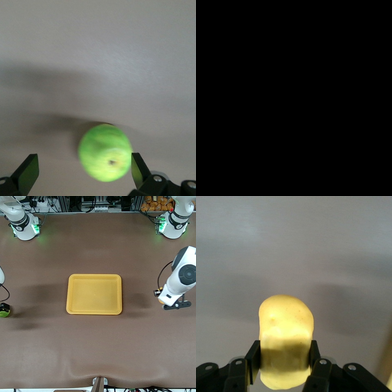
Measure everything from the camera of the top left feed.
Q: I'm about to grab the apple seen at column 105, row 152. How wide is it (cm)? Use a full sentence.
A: The apple seen at column 105, row 152 has a width of 7.3 cm.
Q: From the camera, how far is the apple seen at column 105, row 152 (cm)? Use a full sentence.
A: Relative to the camera, the apple seen at column 105, row 152 sits at a depth of 20.1 cm.
